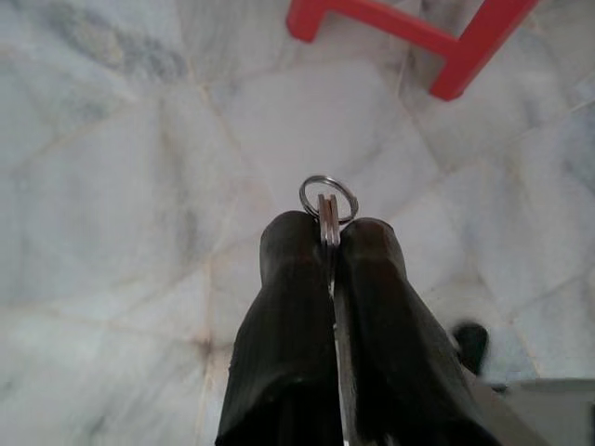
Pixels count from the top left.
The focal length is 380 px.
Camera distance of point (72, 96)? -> roughly 66.1 cm
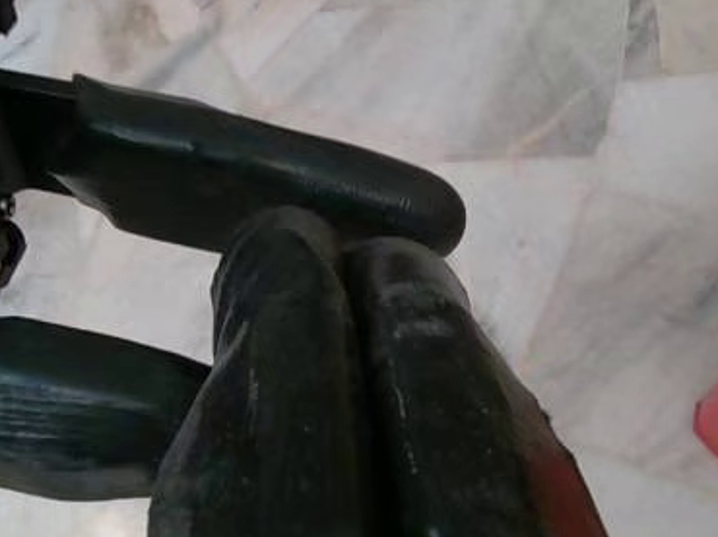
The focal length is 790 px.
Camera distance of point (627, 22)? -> roughly 113.0 cm
